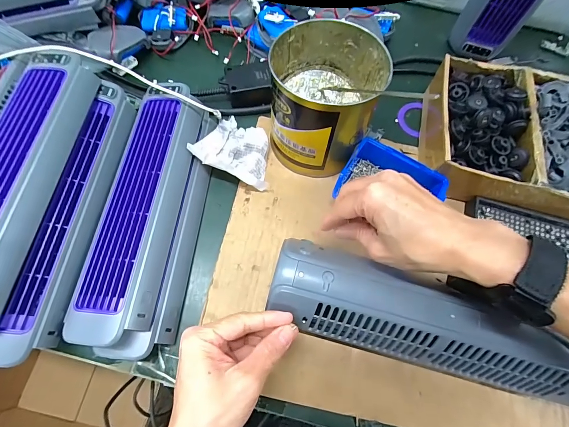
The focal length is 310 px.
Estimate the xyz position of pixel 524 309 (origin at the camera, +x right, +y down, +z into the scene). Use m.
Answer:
(0.156, 0.062, 0.198)

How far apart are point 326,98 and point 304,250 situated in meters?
0.21

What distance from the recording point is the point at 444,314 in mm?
257

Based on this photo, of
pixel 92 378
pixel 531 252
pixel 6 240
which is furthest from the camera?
pixel 92 378

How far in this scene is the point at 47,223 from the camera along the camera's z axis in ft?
0.97

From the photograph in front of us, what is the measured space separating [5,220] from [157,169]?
137mm

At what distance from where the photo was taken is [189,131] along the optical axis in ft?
1.20

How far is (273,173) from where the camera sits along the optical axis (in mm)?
390

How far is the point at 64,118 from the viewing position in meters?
0.31

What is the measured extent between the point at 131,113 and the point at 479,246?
0.38 m

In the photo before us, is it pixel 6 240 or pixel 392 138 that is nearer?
pixel 6 240

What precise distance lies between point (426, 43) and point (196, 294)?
20.23 inches

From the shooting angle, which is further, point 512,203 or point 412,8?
point 412,8

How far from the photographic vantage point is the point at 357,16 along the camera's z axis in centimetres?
43.1

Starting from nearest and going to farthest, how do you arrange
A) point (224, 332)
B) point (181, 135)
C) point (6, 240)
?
point (224, 332) < point (6, 240) < point (181, 135)

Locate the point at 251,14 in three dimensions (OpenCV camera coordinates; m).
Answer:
(-0.049, -0.293, 0.449)

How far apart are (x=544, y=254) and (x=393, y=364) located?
0.614 feet

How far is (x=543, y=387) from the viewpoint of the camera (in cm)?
26.9

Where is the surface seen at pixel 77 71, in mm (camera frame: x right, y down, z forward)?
(-222, -153, 327)

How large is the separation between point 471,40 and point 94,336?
61.8 cm

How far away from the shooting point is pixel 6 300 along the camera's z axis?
10.39 inches

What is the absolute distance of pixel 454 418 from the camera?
0.30 m

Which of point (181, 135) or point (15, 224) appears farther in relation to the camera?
point (181, 135)
